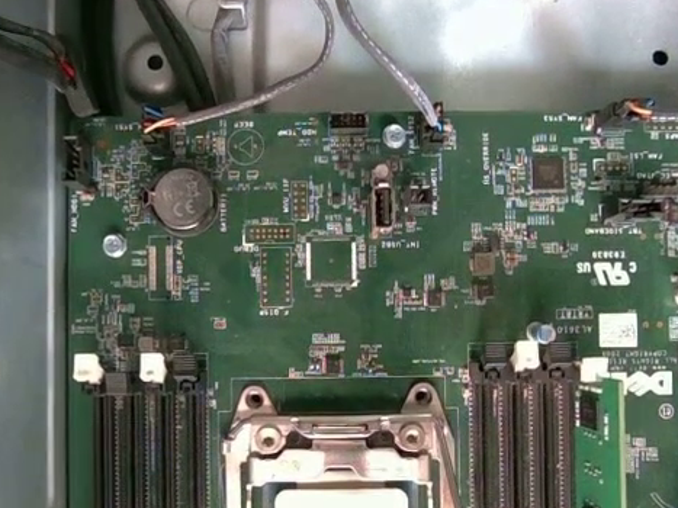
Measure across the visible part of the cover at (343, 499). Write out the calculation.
Physical size ≈ 7.8 cm
Endpoints: (224, 499), (460, 499)
Size in pixels = 460 − 224 = 236 px
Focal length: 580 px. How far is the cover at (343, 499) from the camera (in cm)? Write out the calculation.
Distance from the camera = focal length × physical size / size in pixels = 580 × 7.8 / 236 = 19.2 cm
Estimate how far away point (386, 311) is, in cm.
19.2
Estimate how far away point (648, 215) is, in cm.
18.3
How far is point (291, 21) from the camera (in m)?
0.210
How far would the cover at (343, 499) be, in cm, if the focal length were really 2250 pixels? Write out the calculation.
Distance from the camera = focal length × physical size / size in pixels = 2250 × 7.8 / 236 = 74.4 cm
